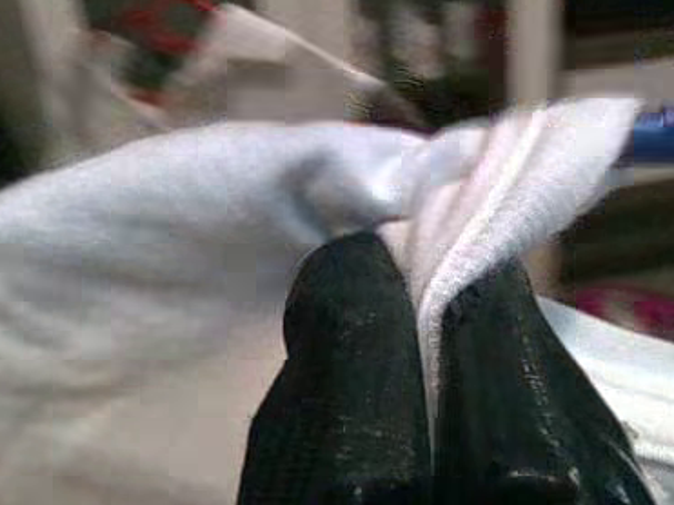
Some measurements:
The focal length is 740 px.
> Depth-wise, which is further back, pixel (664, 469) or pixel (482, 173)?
Looks like pixel (664, 469).
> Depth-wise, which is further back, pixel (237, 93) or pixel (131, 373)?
Looks like pixel (237, 93).
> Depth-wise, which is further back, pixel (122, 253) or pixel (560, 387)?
Looks like pixel (122, 253).
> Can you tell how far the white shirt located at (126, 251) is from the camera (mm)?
The white shirt located at (126, 251) sits about 107 mm away.
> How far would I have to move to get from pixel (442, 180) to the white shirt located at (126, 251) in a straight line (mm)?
Approximately 47 mm.
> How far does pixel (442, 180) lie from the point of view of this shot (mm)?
91 mm, roughly.
